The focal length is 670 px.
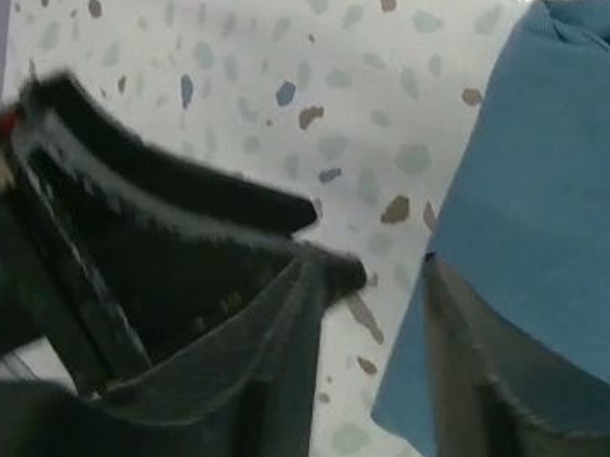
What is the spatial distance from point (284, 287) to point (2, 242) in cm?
11.6

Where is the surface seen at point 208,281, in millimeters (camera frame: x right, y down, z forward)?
(-31, 17, 223)

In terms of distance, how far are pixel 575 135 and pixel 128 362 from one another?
6.74 inches

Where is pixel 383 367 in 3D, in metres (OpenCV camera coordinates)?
(0.040, 0.071, 0.344)

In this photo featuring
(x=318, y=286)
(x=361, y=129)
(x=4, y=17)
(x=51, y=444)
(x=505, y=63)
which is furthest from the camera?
(x=4, y=17)

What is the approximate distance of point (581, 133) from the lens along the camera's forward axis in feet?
0.766

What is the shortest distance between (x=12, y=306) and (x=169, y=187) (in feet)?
0.252

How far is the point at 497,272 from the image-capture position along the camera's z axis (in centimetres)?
27.4

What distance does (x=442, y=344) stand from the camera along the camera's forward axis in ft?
0.342

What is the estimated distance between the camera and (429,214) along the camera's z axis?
313 millimetres

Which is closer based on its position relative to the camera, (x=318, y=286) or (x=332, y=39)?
(x=318, y=286)

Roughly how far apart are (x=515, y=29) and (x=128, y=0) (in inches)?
12.07

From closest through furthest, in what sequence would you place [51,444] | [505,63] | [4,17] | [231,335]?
[51,444] < [231,335] < [505,63] < [4,17]

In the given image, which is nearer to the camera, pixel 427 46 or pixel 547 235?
pixel 547 235

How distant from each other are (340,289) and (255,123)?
0.176 meters

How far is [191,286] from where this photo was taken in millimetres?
222

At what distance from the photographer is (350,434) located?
0.365 metres

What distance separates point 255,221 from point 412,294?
8.3cm

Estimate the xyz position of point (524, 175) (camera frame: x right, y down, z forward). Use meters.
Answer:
(0.088, -0.021, 0.259)

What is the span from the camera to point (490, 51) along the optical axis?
28.0 centimetres

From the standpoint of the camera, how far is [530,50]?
0.775 ft

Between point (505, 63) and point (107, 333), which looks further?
point (505, 63)

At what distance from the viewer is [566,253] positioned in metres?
0.258
